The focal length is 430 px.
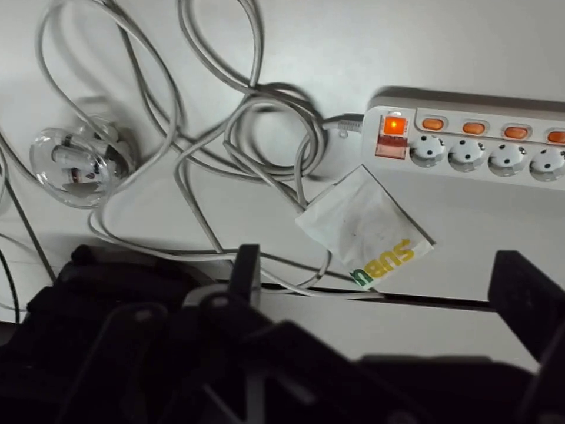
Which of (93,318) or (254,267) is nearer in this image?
(254,267)

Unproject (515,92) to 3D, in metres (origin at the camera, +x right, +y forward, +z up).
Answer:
(0.253, 0.461, 0.130)

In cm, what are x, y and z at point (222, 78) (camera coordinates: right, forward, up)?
(-7.2, 52.5, 16.1)

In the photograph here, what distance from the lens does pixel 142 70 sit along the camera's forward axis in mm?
561

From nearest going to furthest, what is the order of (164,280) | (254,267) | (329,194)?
(254,267) → (329,194) → (164,280)

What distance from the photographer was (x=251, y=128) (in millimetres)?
565

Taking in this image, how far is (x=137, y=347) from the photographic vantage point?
9.6 cm

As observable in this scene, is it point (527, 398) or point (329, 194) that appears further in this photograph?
point (329, 194)

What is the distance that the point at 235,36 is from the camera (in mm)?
508

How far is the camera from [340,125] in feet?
1.68

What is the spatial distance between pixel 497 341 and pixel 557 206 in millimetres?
248

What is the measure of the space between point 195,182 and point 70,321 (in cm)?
27.2

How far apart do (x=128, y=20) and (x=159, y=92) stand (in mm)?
89

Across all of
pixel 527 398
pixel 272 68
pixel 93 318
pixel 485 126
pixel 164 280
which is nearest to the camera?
pixel 527 398

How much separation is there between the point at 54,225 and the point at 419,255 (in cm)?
60.4

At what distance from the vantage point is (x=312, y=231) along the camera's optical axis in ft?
2.01

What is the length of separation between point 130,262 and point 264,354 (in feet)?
2.33

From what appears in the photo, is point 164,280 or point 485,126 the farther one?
point 164,280

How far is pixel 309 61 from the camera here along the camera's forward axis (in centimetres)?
50.1

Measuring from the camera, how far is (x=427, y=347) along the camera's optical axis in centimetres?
69.2

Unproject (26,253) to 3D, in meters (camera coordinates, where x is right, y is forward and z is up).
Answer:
(-0.473, 0.815, -0.077)

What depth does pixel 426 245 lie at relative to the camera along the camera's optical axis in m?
0.58
